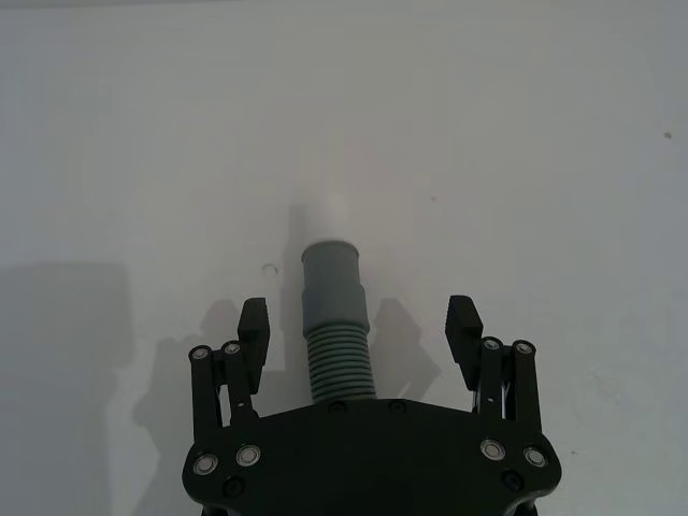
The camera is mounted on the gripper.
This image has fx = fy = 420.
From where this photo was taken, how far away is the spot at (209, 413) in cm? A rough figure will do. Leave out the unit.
13
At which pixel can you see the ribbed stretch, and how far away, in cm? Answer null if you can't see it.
(342, 367), 15 cm
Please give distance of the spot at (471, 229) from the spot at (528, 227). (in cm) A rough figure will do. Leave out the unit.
3
